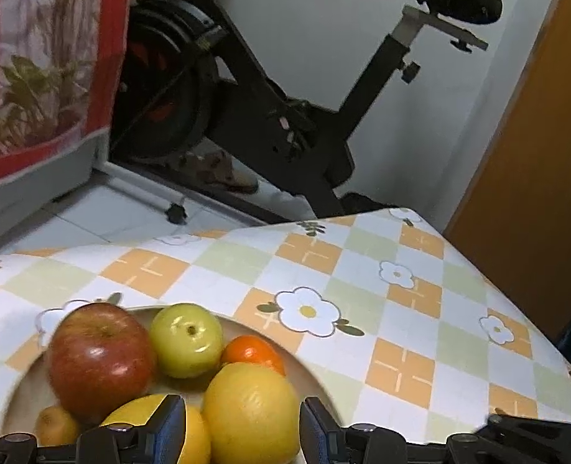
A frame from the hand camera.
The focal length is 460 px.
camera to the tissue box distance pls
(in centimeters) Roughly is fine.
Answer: No tissue box in this image.
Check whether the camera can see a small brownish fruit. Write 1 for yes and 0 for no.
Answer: 1
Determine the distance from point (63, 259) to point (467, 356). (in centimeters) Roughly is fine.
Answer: 36
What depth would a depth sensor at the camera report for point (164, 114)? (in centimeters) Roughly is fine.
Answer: 124
